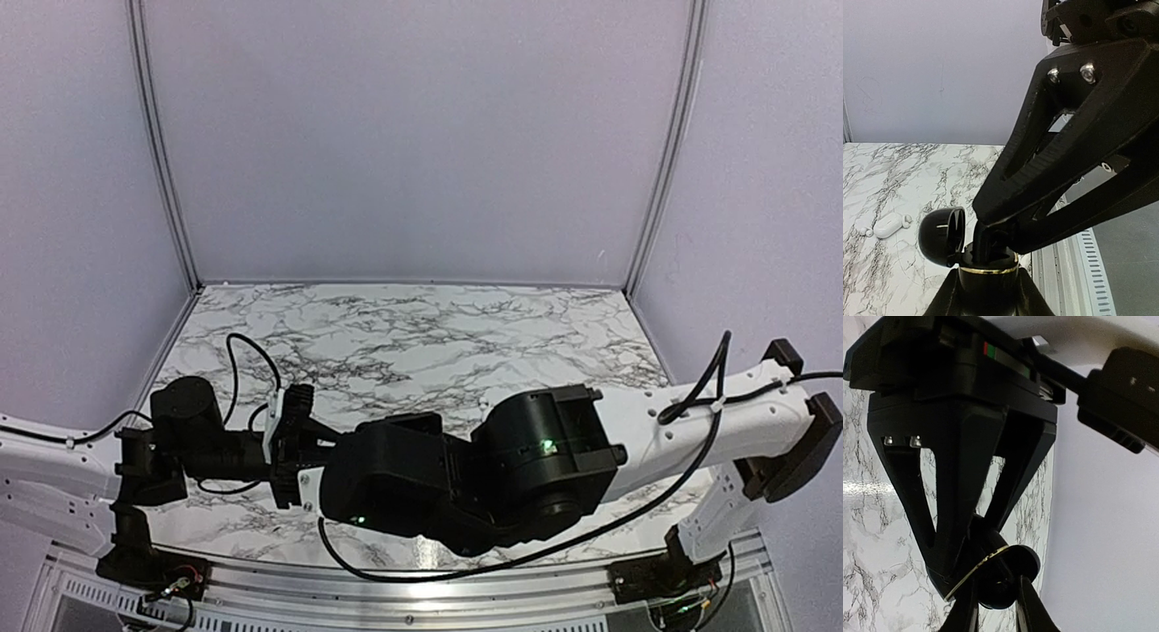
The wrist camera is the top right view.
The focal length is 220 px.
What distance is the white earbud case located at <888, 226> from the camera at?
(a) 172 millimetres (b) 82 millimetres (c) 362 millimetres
(c) 362 millimetres
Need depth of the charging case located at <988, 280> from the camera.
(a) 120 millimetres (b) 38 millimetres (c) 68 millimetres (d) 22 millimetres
(c) 68 millimetres
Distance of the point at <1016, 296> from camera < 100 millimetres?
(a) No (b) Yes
(b) Yes
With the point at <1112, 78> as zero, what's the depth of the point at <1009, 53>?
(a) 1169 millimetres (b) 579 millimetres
(b) 579 millimetres
